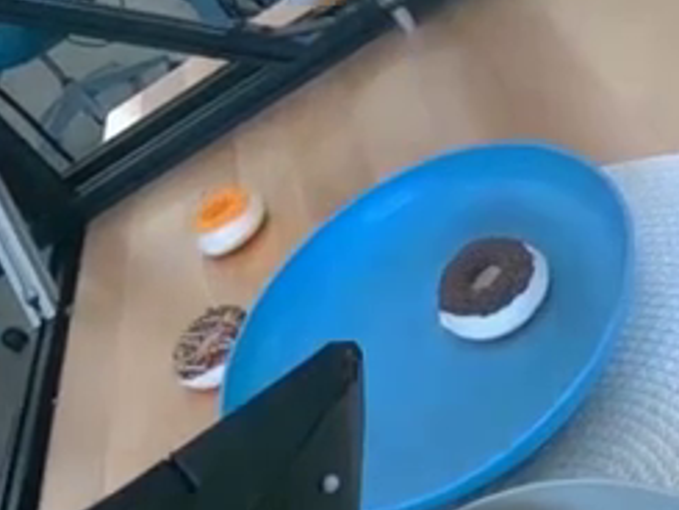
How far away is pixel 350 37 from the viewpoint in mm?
695

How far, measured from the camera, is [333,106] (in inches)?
26.09

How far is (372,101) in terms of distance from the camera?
0.635 meters

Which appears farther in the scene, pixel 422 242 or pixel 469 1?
pixel 469 1

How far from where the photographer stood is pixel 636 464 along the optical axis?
0.309m

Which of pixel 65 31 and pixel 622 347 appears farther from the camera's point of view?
pixel 65 31

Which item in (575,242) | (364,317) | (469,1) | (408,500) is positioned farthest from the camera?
(469,1)

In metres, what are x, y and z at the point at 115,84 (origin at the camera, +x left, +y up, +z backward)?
(0.804, 0.627, -3.430)

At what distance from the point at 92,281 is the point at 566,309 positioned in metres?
0.415

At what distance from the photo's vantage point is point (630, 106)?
458 mm

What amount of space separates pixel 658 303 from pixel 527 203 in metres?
0.093

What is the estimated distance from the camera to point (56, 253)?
73.3 centimetres

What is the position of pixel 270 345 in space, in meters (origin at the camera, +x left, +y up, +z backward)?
(0.031, -0.044, -0.448)

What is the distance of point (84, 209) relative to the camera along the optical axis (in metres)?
0.759

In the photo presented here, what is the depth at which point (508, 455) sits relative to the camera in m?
0.307

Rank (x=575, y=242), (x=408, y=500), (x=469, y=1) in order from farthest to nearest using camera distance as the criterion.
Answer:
(x=469, y=1)
(x=575, y=242)
(x=408, y=500)

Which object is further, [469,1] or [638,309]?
[469,1]

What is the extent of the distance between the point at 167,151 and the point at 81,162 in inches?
3.57

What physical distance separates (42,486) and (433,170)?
0.281 metres

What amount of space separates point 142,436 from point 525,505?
26.4cm

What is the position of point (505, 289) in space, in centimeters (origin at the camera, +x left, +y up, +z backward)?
(-7.2, -1.5, -37.8)

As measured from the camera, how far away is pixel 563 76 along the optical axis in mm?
513

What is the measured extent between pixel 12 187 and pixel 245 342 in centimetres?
36.4
